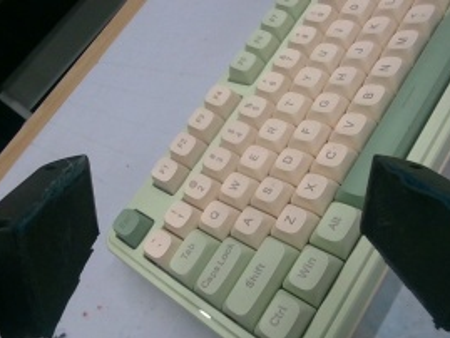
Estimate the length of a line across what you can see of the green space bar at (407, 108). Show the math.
True size ~ 1.7 cm
Edges: (394, 100), (425, 119)
Apparent size = sqrt((425 - 394)**2 + (119 - 100)**2) = 36 px
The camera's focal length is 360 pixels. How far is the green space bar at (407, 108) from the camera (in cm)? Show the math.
Distance = focal length * true size / apparent size = 360 * 1.7 / 36 = 17.0 cm
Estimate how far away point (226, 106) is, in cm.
22.0
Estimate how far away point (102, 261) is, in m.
0.255
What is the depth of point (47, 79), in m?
1.545
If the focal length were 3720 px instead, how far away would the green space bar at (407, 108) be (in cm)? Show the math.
Distance = focal length * true size / apparent size = 3720 * 1.7 / 36 = 175.7 cm
